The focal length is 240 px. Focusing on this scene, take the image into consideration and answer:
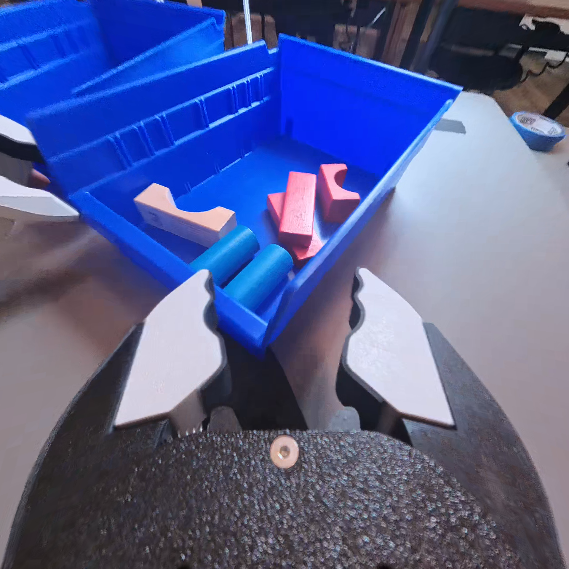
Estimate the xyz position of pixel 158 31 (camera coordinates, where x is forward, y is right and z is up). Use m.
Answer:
(0.348, -0.183, 0.368)

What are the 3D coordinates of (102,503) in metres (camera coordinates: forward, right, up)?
(0.043, -0.033, -0.039)

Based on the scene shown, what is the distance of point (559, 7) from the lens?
3.421 feet

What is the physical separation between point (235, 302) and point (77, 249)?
19.1 centimetres

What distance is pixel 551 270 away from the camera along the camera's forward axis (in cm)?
24.7

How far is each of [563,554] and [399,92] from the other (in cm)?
37.3

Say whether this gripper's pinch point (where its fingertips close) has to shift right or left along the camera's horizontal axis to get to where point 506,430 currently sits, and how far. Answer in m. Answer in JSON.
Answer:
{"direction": "right", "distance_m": 0.053}

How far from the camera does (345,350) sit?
0.077 meters

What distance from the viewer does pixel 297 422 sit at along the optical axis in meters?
0.146

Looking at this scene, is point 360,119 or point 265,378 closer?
point 265,378

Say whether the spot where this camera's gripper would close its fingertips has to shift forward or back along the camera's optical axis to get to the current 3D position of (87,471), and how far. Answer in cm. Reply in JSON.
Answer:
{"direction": "back", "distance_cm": 9.4}

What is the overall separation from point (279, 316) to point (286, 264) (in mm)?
88

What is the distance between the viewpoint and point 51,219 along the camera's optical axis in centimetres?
17.4

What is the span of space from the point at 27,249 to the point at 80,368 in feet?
0.460

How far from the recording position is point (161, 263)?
0.155 metres

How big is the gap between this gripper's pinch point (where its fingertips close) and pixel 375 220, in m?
0.177

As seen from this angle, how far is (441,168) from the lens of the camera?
336 millimetres

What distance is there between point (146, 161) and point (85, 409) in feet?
0.752

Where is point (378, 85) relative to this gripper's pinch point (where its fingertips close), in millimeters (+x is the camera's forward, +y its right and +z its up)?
(111, 101, 205)

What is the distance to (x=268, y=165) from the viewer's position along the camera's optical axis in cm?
31.0

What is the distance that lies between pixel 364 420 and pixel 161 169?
26.9 cm

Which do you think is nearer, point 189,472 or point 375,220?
point 189,472

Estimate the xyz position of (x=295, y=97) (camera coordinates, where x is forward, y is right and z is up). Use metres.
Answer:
(0.310, 0.014, 0.242)

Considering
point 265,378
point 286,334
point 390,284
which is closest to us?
point 265,378

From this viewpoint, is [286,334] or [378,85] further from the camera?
[378,85]

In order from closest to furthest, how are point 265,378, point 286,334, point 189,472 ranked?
point 189,472 → point 265,378 → point 286,334

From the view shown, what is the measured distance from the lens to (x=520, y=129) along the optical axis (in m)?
0.443
